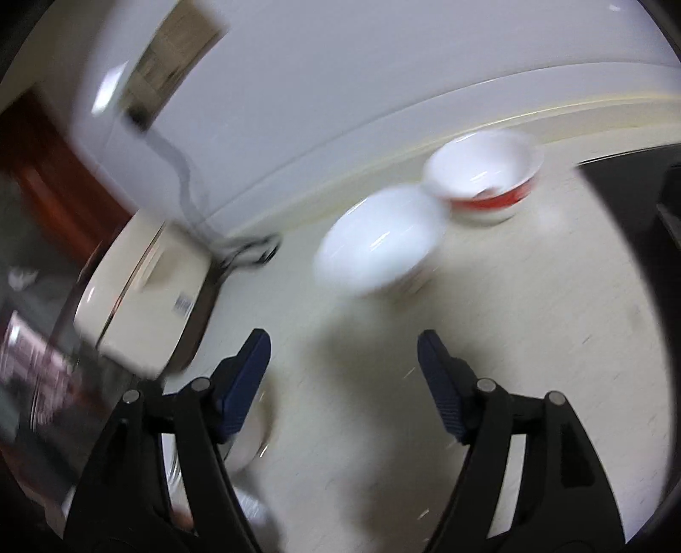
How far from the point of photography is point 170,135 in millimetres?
316

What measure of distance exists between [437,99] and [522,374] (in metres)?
0.320

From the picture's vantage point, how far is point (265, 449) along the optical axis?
0.191m

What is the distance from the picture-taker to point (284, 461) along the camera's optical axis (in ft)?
0.575

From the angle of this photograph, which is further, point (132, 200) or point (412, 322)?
point (132, 200)

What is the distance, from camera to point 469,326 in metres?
0.170

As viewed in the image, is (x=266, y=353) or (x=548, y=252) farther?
(x=548, y=252)

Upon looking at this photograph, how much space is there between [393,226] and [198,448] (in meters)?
0.225

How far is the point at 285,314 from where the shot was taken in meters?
0.295

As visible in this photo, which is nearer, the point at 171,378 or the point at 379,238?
the point at 379,238

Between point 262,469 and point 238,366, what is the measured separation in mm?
180

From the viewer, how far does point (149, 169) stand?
1.188ft

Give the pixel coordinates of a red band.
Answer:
(495,202)

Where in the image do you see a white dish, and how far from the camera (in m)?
(378, 246), 0.244 m

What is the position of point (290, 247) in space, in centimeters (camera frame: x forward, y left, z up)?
(38.1, 7.8, 3.4)

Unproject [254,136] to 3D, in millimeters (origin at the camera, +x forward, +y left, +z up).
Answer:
(331, 131, 196)

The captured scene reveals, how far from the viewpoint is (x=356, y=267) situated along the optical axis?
0.786 feet

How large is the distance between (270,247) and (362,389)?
299 millimetres

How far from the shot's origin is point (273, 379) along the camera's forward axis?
241 millimetres
